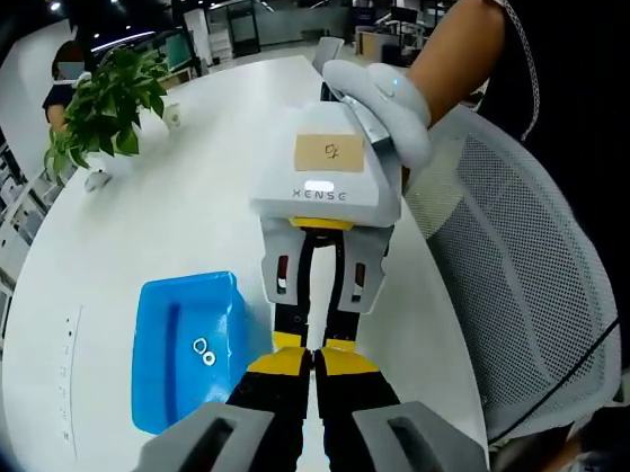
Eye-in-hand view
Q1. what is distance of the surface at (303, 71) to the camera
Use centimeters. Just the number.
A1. 89.9

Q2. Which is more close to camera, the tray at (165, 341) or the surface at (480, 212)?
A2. tray at (165, 341)

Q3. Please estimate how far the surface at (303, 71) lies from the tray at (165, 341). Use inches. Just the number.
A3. 44.0

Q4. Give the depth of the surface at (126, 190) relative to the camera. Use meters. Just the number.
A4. 0.431

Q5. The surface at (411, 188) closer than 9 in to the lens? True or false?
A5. false

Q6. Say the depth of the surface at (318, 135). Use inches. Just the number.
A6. 3.3

